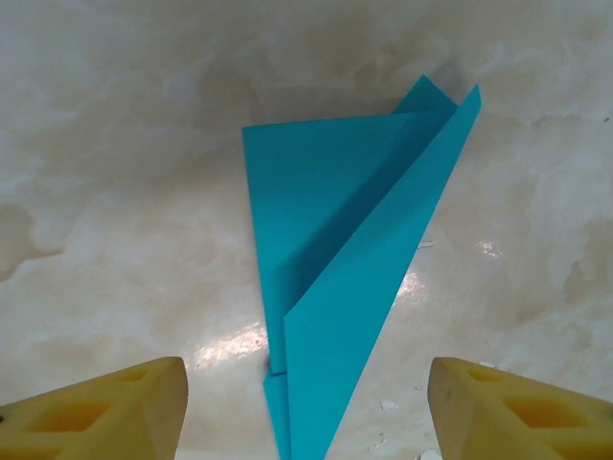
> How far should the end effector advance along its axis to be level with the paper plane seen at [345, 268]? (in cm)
5.0 cm
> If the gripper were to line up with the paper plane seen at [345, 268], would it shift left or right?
right
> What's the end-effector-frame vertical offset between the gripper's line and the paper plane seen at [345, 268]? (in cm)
0.1 cm up
